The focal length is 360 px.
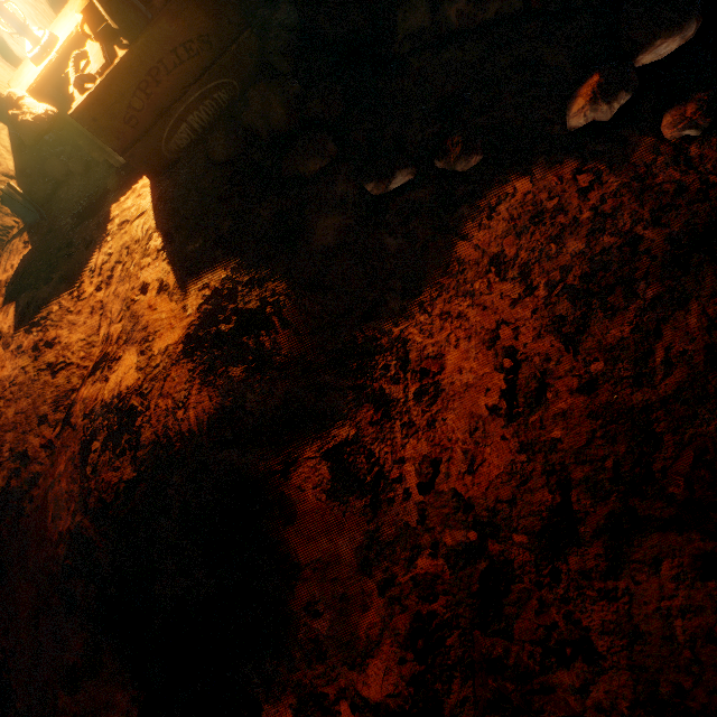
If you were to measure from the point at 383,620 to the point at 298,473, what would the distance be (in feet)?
1.74

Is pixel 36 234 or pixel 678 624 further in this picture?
pixel 36 234

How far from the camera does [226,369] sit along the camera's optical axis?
4.80ft

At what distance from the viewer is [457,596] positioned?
106 centimetres

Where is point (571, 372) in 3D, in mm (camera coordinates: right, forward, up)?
(667, 1120, -44)

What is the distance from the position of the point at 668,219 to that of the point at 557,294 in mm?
377

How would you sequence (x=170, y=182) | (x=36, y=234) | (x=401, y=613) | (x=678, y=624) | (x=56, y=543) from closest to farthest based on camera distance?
1. (x=678, y=624)
2. (x=401, y=613)
3. (x=56, y=543)
4. (x=170, y=182)
5. (x=36, y=234)

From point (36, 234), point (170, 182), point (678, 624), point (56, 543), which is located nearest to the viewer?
point (678, 624)

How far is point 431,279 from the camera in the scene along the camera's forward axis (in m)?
1.41

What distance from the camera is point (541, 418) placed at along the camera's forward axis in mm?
1117

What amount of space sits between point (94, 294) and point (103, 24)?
1.49 m

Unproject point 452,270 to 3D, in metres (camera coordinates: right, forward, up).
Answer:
(0.35, 1.36, 0.33)

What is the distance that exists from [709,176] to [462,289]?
798 mm

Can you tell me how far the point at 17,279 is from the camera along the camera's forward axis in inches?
109

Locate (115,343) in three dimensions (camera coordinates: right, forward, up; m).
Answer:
(-1.30, 1.93, 0.08)

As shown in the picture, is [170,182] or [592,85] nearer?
[592,85]

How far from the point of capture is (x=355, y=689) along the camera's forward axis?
3.56ft

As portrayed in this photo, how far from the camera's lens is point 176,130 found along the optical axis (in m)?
2.21

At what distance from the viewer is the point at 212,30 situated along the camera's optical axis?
76.8 inches

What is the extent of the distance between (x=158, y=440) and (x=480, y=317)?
1.35 meters

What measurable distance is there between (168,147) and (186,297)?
1.26m

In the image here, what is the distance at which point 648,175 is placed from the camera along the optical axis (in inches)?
45.4

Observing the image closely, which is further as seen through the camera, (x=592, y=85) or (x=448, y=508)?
(x=592, y=85)
